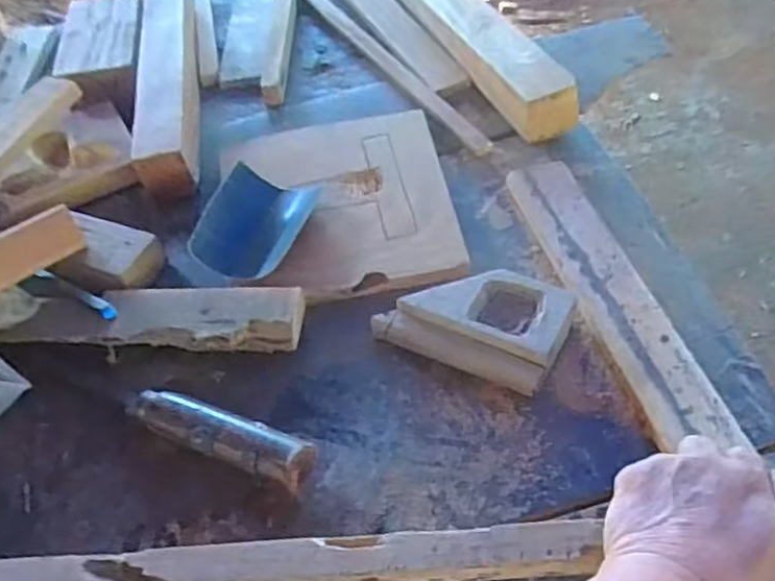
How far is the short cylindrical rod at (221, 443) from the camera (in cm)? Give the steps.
Edge pixels: (132, 397), (309, 474)
Actual size ≈ 12.2 cm
Apparent size = √((309 - 132)² + (474 - 397)²) = 193 px
Focal length ≈ 710 px
Distance from the camera = focal length · actual size / apparent size = 710 · 12.2 / 193 = 44.9 cm
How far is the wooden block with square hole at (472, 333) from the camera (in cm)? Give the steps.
Edge pixels: (372, 317), (541, 382)
Actual size ≈ 12.7 cm
Apparent size = √((541 - 372)² + (382 - 317)²) = 181 px
Distance from the camera = focal length · actual size / apparent size = 710 · 12.7 / 181 = 49.8 cm
